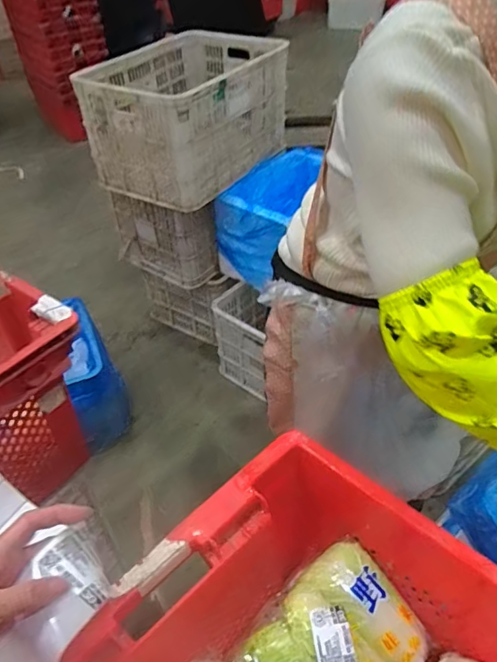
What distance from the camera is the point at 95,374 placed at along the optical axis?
57.23 inches

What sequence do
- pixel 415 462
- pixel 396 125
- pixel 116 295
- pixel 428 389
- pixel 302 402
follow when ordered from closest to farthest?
pixel 396 125 < pixel 428 389 < pixel 302 402 < pixel 415 462 < pixel 116 295

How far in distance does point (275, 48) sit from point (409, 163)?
140.6 cm

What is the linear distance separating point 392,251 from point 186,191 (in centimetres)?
109.3

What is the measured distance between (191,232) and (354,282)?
3.637 ft

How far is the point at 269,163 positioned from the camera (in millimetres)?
1755

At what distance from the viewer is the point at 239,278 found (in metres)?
1.759

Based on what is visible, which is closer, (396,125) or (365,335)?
(396,125)

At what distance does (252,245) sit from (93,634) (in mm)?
1376

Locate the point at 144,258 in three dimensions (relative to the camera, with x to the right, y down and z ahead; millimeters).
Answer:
(-390, -263, 1858)

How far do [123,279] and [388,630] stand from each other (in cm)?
208.0

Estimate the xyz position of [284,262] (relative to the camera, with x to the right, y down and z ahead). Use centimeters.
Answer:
(5.3, -9.9, 74.2)

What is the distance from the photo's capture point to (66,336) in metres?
0.685

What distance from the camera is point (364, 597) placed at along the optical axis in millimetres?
461

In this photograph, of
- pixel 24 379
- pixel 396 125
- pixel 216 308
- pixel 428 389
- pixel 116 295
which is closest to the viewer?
pixel 396 125

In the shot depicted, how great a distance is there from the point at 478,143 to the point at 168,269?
145.4cm

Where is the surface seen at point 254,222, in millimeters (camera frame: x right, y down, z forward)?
(17, -328, 1565)

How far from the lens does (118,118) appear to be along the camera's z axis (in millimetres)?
1480

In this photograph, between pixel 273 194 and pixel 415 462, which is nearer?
pixel 415 462

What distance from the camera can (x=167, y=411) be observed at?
65.25 inches

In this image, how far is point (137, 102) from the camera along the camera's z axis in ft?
4.577

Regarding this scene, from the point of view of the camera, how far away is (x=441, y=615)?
1.542 ft

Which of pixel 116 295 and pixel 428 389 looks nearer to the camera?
pixel 428 389
